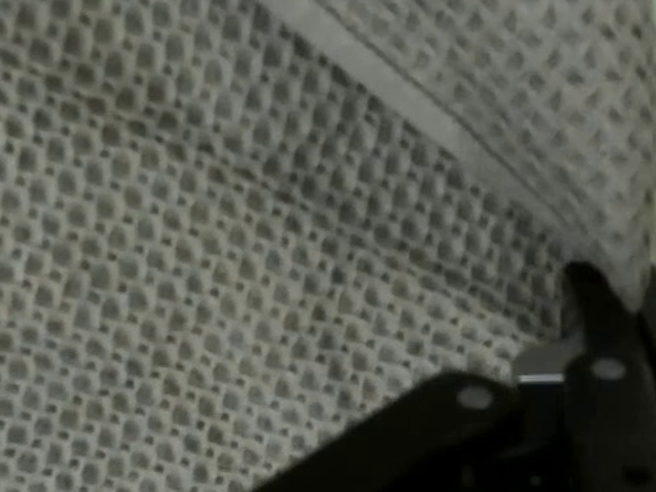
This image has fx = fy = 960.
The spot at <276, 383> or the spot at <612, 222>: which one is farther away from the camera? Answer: spot at <276, 383>
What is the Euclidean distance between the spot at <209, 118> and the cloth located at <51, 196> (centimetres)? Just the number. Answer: 3.2
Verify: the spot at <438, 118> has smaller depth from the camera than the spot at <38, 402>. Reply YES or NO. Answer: YES
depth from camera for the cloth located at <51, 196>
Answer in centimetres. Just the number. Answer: 17.7
